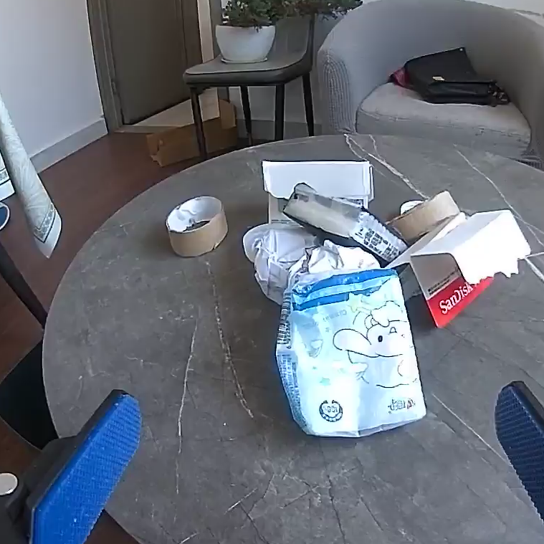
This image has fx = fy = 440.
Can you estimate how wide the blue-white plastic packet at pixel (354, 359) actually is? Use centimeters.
6.2 cm
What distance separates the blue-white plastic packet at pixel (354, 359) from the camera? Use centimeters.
19.7 cm
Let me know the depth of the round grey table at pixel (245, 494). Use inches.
6.5 in
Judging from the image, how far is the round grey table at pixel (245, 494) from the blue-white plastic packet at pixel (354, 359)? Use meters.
0.078 m
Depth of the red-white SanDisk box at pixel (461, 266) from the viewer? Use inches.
8.4 in
